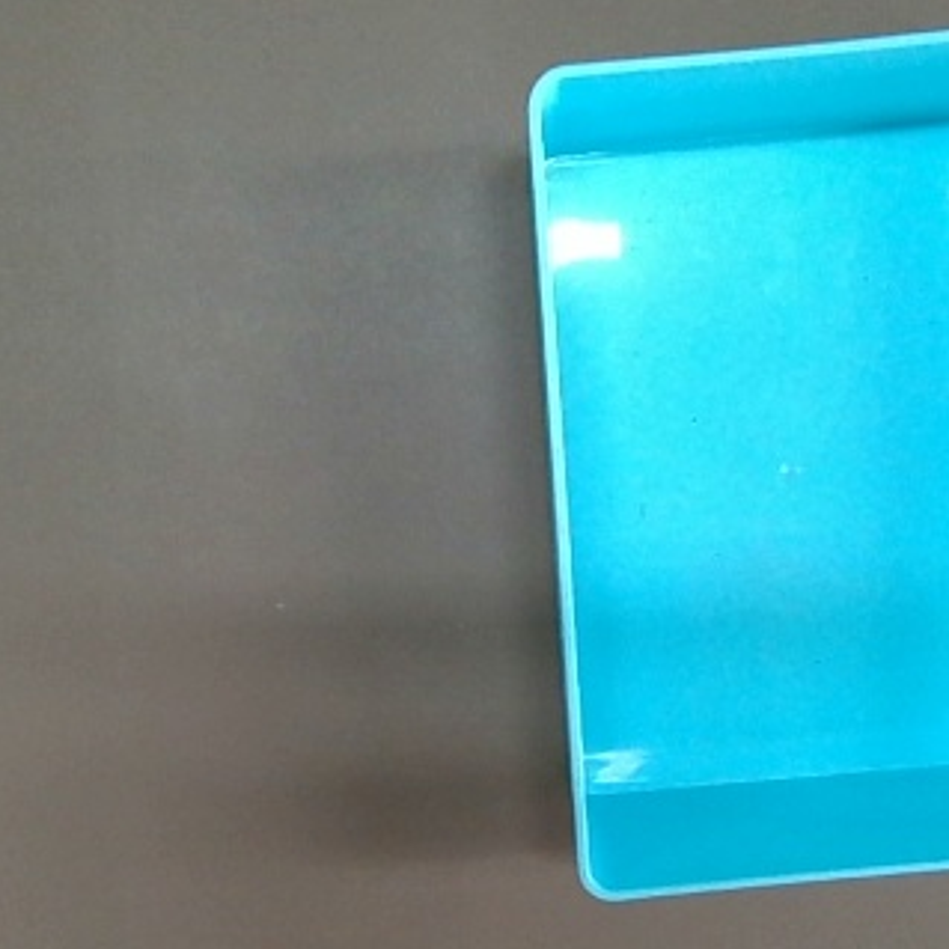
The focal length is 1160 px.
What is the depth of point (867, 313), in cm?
51.7
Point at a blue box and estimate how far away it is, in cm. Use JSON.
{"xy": [864, 284], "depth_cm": 51.5}
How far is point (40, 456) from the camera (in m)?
0.534
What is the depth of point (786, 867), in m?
0.479
